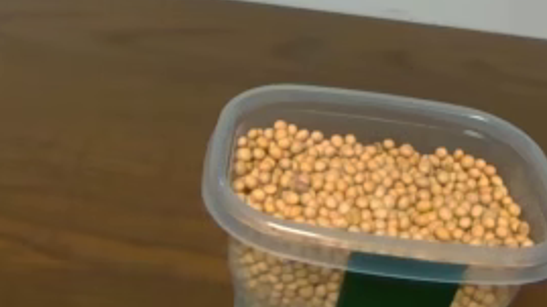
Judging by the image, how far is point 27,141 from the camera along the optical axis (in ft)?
1.32

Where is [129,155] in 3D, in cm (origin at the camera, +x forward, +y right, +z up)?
(40.0, -8.7, -0.1)

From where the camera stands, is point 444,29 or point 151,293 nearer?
point 151,293

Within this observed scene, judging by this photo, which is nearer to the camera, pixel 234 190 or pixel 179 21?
pixel 234 190

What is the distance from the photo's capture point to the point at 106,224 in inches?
13.81

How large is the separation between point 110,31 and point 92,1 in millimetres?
65

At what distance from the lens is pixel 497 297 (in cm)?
27.9

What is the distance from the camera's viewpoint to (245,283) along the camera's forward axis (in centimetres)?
29.8

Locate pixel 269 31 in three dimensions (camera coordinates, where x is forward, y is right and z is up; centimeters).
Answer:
(56.5, -0.3, 10.6)

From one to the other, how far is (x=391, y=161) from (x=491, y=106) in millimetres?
203

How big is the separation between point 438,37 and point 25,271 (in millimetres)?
417

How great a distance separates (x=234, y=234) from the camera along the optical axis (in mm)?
264

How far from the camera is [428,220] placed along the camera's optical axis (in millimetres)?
303

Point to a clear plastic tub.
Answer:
(387, 265)

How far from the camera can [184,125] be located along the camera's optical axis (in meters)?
0.43

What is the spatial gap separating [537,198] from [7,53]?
14.95 inches

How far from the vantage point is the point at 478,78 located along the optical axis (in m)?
0.54
